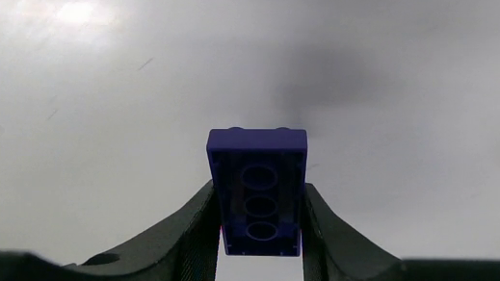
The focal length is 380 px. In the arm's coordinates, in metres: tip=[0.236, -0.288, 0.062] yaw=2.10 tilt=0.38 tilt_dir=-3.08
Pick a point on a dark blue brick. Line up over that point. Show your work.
Dark blue brick: pixel (257, 189)
Going straight down, the gripper lands at: (261, 187)
Error right in the picture ≈ -0.005 m
Error up in the picture ≈ 0.016 m
Picture right, in the arm's axes = (cos(yaw), sin(yaw)) = (cos(2.10), sin(2.10)) = (-0.505, 0.863)
Picture up, in the arm's axes = (-sin(yaw), cos(yaw)) = (-0.863, -0.505)
Move = error right * picture right + error up * picture up = -0.005 * (-0.505, 0.863) + 0.016 * (-0.863, -0.505) = (-0.011, -0.012) m
Goal = tip + move = (0.236, -0.288) + (-0.011, -0.012) = (0.225, -0.300) m
Length of the move = sqrt((-0.011)^2 + (-0.012)^2) = 0.016 m
Already lined up (within 0.02 m)? 0.016 < 0.02, so yes
